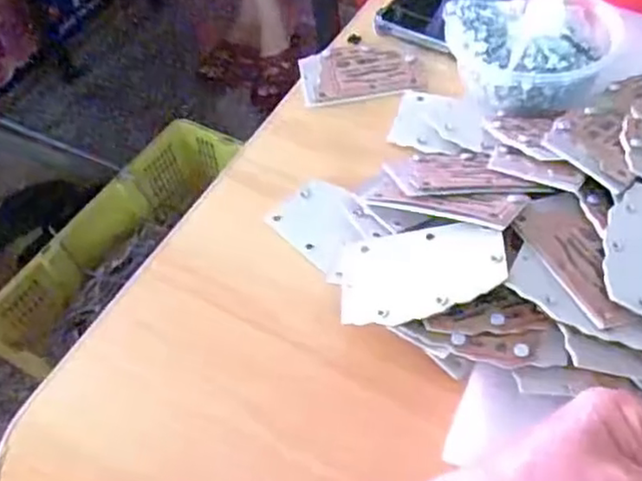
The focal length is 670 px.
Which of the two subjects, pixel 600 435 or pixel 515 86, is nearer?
pixel 600 435

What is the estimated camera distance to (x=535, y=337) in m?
0.322

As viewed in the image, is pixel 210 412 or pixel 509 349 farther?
pixel 210 412

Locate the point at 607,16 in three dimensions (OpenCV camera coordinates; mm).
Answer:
(191, -150, 444)

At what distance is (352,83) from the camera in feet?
1.586

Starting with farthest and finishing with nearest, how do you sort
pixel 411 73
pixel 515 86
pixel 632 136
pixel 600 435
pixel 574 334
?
pixel 411 73 > pixel 515 86 > pixel 632 136 > pixel 574 334 > pixel 600 435

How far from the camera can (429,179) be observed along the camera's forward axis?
1.202 feet

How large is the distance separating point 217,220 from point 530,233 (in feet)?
0.634

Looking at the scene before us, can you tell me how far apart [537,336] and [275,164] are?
0.214 m

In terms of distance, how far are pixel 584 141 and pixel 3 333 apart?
90.2cm

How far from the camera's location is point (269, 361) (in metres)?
0.435

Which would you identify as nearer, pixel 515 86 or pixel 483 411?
pixel 483 411

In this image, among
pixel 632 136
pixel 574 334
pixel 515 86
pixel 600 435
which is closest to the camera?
pixel 600 435

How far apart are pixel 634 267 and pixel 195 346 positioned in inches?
10.22

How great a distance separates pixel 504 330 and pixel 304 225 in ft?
0.460

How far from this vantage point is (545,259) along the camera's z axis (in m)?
0.332

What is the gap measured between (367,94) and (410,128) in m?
0.049

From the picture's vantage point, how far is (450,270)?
0.334 metres

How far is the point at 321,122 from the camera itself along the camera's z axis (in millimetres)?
473

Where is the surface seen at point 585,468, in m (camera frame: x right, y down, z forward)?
(0.093, 0.081, 0.235)

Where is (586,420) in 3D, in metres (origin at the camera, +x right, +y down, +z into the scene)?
(0.098, 0.067, 0.246)

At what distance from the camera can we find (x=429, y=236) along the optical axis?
35.6 centimetres

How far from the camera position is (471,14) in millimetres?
434
